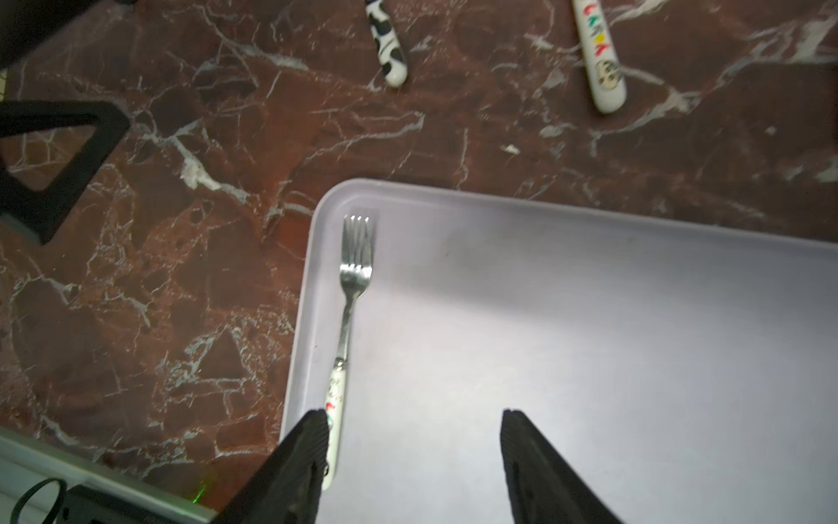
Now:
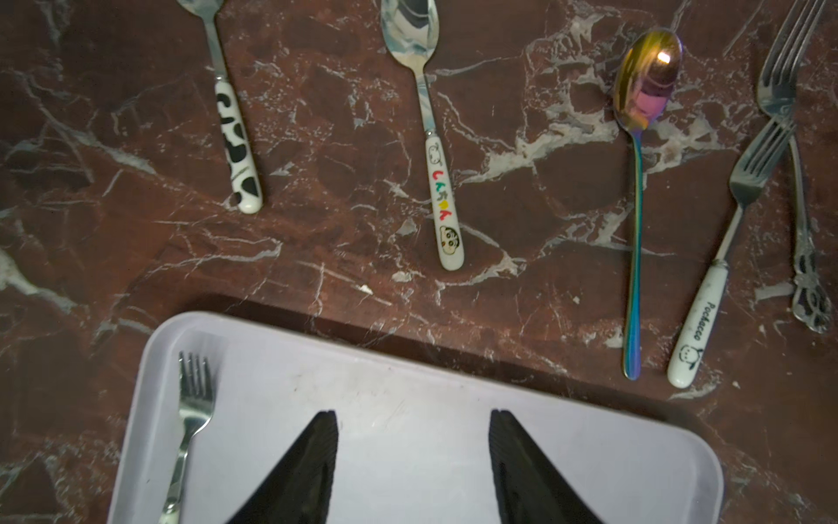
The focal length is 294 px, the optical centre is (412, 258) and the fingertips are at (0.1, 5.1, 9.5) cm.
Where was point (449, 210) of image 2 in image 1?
[606, 43]
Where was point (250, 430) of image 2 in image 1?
[405, 295]
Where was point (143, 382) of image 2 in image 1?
[312, 250]
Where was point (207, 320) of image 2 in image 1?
[365, 186]
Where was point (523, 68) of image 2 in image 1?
out of view
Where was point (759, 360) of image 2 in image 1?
out of view
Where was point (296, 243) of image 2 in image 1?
[438, 112]
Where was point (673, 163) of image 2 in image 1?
out of view
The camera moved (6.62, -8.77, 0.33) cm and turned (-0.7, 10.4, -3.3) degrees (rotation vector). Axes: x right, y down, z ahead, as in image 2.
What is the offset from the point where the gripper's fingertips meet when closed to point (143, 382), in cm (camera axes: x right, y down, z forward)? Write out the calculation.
In image 1: (312, 250)
Lens distortion: small
Without the rotation = (312, 250) rotated by (0.7, -10.4, 3.3) degrees = (249, 238)
Shift in y = 238 - 382 = -144 px
Pixels from centre = 238 - 258 = -20 px
Depth = (focal length * move down - pixels from centre * move ahead) / shift = (294 * (-8.77) - (-20) * 0.33) / (-144) = (-2578.38 - (-6.6)) / (-144) = -2571.78 / (-144) = 17.9 cm
Right of the camera ≈ -16.4 cm
Down from the camera ≈ 7.0 cm
Offset = (right, down, depth) - fingertips = (-16.4, 7.0, 17.9) - (0.1, 5.1, 9.5) = (-16.5, 1.9, 8.4) cm
Between the fingers? no
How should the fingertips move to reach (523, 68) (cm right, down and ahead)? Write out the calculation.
In image 1: out of view, so can't triangulate
Depth by eye ≈ 20.2 cm
Right of the camera ≈ 7.6 cm
Down from the camera ≈ -12.2 cm
Offset = (right, down, depth) - fingertips = (7.6, -12.2, 20.2) - (0.1, 5.1, 9.5) = (7.5, -17.3, 10.7) cm
Between the fingers? no
